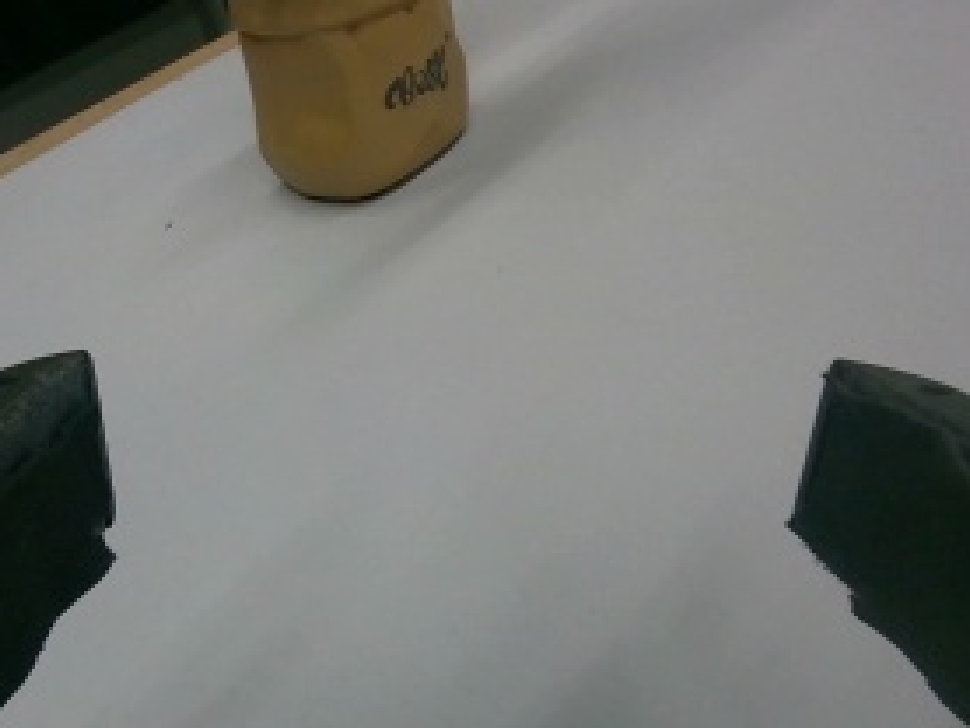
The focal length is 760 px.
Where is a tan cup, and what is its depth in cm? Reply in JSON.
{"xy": [355, 61], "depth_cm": 24.8}
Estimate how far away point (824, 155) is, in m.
0.239
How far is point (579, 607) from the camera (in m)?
0.149
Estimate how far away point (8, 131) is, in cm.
155.4
